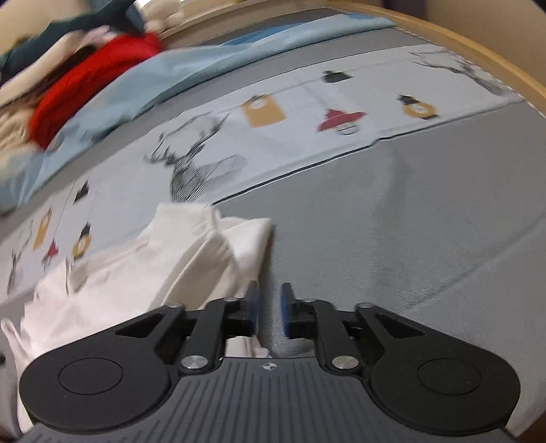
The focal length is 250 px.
Question: the camera and the spot at pixel 126,75 less than 100 cm apart? True or false?
Answer: true

Question: I want to know how far the spot at pixel 256,171 is from the camera.
Answer: Its depth is about 32.5 cm.

Question: At what distance from the camera does the spot at pixel 312,140 appear?
Answer: That's 33.0 cm.

